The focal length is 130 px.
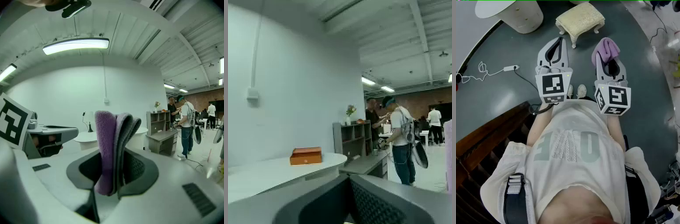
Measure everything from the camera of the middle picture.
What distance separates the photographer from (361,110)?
2.44m

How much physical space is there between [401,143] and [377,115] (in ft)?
2.79

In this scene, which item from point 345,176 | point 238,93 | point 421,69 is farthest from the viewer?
point 421,69

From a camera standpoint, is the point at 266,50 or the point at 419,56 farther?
the point at 419,56

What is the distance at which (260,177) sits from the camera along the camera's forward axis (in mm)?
718

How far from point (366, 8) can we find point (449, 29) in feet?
5.75

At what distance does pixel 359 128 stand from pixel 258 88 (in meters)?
1.58

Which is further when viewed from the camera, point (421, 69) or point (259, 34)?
point (421, 69)

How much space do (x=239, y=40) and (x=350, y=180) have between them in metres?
1.44

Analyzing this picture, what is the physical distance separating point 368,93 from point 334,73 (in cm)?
292.5

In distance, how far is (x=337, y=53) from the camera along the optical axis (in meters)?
2.05

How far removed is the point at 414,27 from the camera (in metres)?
1.94

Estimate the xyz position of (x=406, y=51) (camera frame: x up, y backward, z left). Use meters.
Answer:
(1.430, -2.759, -1.557)

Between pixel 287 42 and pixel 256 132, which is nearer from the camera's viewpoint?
pixel 256 132

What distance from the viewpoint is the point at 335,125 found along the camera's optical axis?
5.871 feet

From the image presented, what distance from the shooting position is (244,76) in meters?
1.01

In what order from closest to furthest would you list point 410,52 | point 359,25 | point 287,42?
point 287,42, point 359,25, point 410,52

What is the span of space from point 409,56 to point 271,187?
359.8cm

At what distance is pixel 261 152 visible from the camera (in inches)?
42.65

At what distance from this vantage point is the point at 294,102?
4.563 feet

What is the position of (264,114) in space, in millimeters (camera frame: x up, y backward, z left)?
(-22, -1140, 690)

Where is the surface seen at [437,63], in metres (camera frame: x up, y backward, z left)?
(1.439, -3.277, -2.893)

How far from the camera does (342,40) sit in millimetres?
2171
